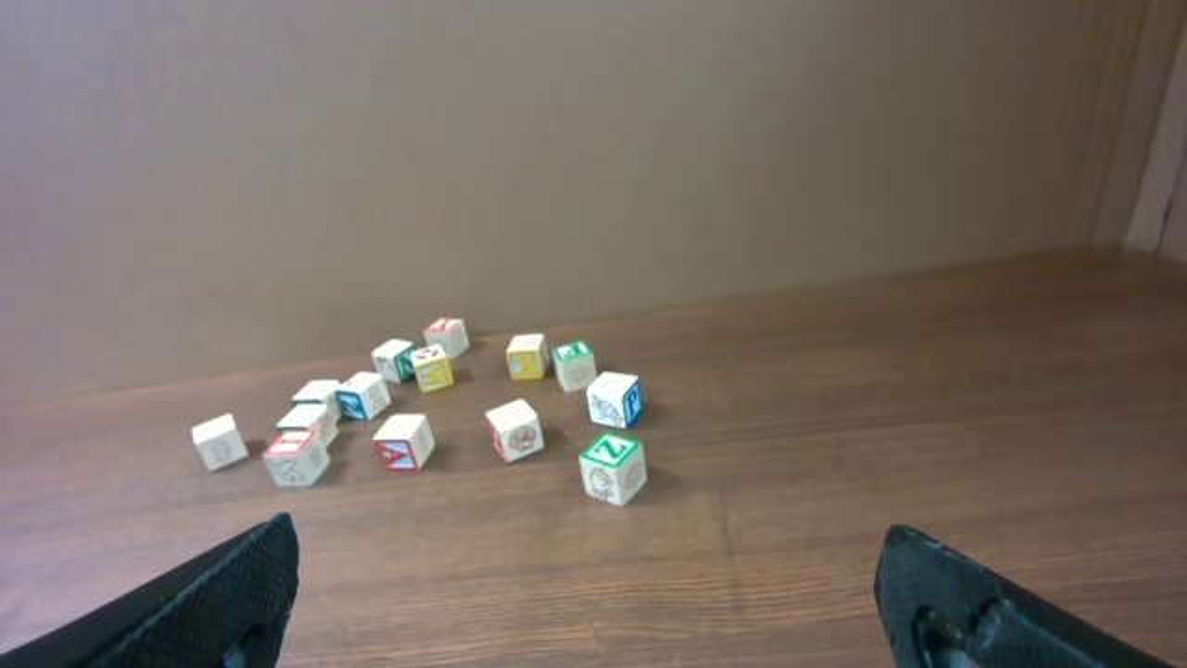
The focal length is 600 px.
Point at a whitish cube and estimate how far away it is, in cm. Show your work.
Position in the image: (216, 435)
Endpoints: (209, 420), (227, 465)
Size in pixels = √((227 - 209)² + (465 - 420)²) = 48 px
Actual size ≈ 3.9 cm
Depth = focal length · actual size / size in pixels = 600 · 3.9 / 48 = 48.8 cm
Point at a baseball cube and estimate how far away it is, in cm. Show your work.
Position in the image: (612, 457)
Endpoints: (579, 457), (646, 479)
Size in pixels = √((646 - 579)² + (479 - 457)²) = 71 px
Actual size ≈ 4.5 cm
Depth = focal length · actual size / size in pixels = 600 · 4.5 / 71 = 38.0 cm
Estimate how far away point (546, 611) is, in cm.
31.1
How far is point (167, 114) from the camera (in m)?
0.545
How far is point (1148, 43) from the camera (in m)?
0.531
